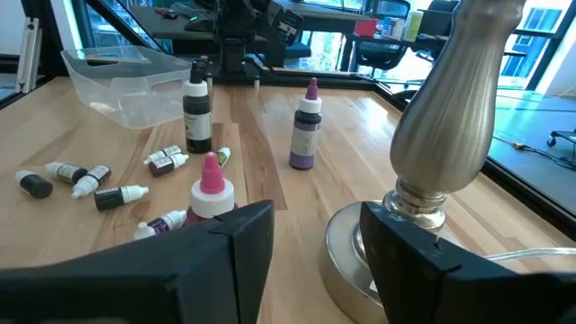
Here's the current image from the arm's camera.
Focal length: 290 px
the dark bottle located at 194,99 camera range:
363 mm
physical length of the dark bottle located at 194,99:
118 mm
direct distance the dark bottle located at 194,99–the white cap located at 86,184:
151 mm
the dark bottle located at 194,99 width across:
32 mm
